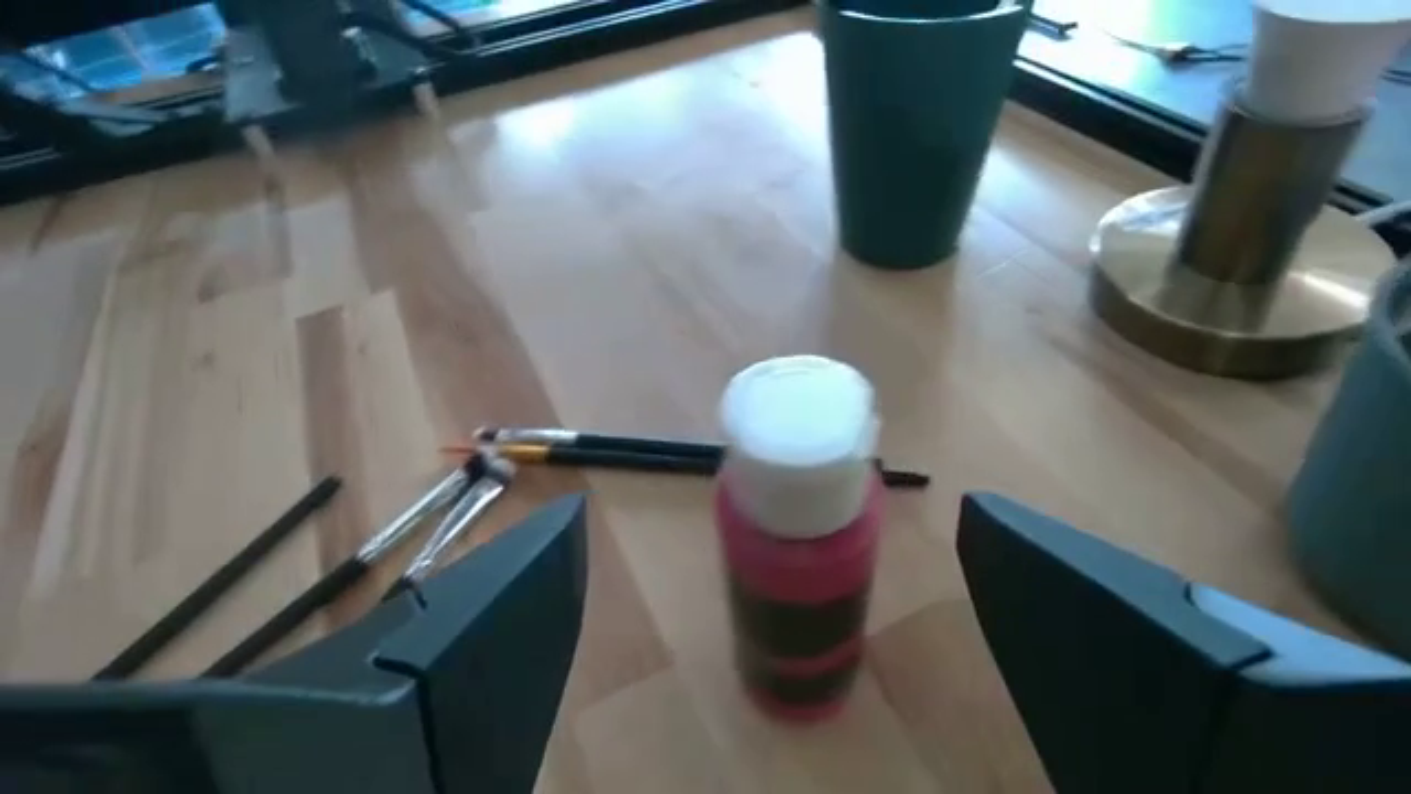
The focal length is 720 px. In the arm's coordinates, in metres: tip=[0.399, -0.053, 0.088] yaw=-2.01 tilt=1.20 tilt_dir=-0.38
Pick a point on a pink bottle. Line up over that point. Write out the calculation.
Pink bottle: pixel (801, 486)
Where the gripper would land: (814, 764)
Error right in the picture ≈ 0.002 m
Error up in the picture ≈ 0.009 m
Picture right, in the arm's axes = (cos(yaw), sin(yaw)) = (cos(-2.01), sin(-2.01)) = (-0.425, -0.905)
Picture up, in the arm's axes = (-sin(yaw), cos(yaw)) = (0.905, -0.425)
Move = error right × picture right + error up × picture up = 0.002 × (-0.425, -0.905) + 0.009 × (0.905, -0.425) = (0.007, -0.006) m
Goal = tip + move = (0.399, -0.053) + (0.007, -0.006) = (0.406, -0.059) m
Length of the move = √(0.007² + (-0.006)²) = 0.009 m
Already lined up (within 0.02 m)? 0.009 < 0.02, so yes
